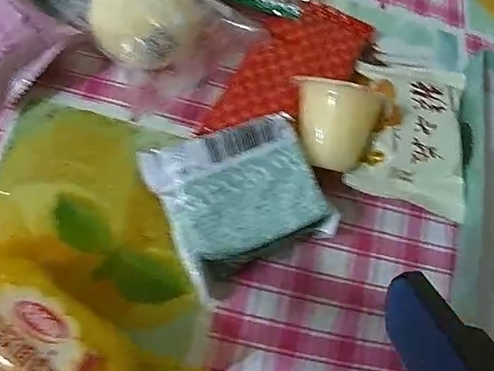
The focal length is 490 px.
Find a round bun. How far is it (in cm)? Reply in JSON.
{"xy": [141, 17], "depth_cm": 22.3}
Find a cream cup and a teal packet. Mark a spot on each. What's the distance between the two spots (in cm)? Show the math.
Cream cup: pixel (333, 120), depth ≈ 20.9 cm
Teal packet: pixel (237, 200), depth ≈ 19.5 cm
Offset in the image plane ≈ 5.6 cm
Depth offset = 20.9 - 19.5 = 1.4 cm
Straight-line distance = √(offset in the image plane² + depth offset²) = √(5.6² + 1.4²) = 5.8 cm
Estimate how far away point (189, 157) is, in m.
0.200
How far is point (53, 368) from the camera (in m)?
0.148
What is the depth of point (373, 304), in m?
0.201
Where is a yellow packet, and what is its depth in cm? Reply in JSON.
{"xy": [49, 354], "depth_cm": 15.1}
